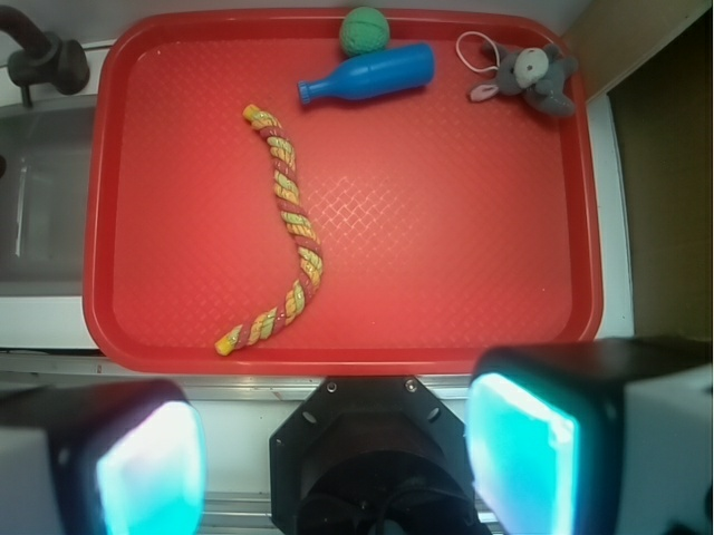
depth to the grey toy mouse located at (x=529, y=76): 27.7 cm
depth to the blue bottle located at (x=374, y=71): 28.2 cm
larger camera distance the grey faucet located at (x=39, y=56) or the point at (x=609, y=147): the point at (x=609, y=147)
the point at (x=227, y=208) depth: 29.5 cm
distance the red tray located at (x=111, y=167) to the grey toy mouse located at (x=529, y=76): 34.3 cm
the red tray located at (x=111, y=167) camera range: 29.0 cm
